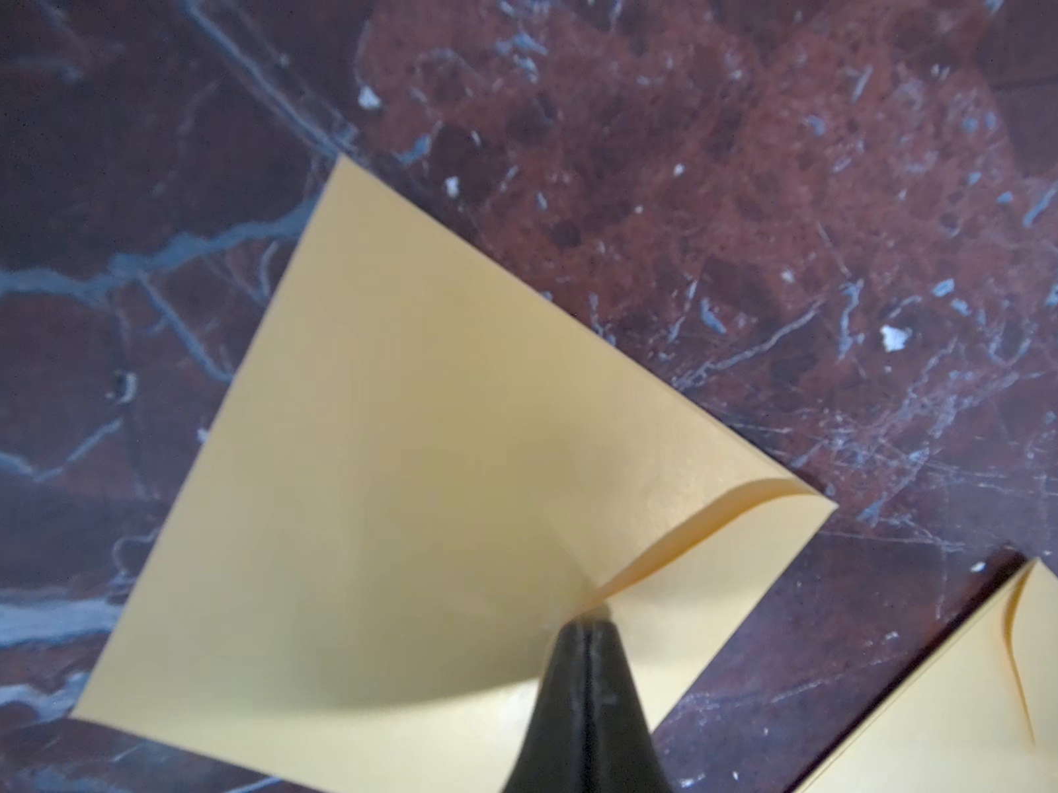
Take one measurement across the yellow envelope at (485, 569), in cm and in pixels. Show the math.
Actual size ≈ 10.9 cm
Edges: (209, 437), (699, 672)
Size in pixels = √((699 - 209)² + (672 - 437)²) = 543 px
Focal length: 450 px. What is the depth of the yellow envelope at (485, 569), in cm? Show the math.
Distance = focal length · actual size / size in pixels = 450 · 10.9 / 543 = 9.0 cm
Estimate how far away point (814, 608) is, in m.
0.106
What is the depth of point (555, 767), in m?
0.061
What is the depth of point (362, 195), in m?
0.069
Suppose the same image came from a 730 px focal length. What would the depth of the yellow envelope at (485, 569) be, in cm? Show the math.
Distance = focal length · actual size / size in pixels = 730 · 10.9 / 543 = 14.7 cm
